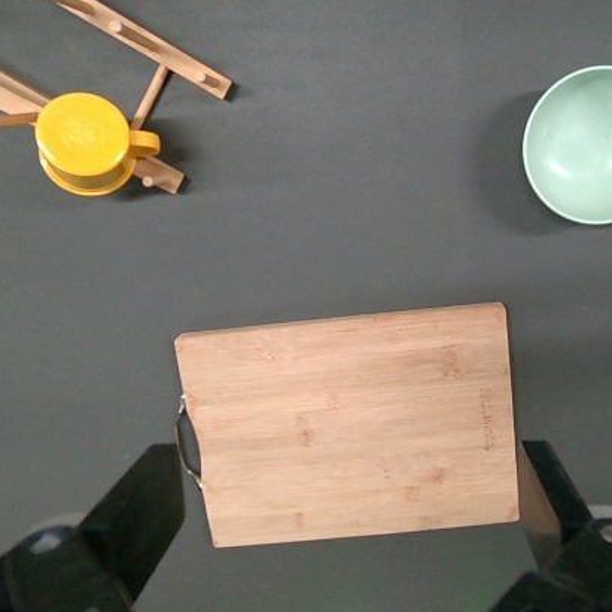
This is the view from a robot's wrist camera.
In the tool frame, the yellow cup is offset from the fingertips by 8.9 inches left, 5.1 inches up and 11.7 inches forward.
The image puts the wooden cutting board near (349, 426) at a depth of 23.2 inches.
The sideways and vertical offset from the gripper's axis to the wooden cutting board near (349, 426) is 1.2 inches left and 5.7 inches down.
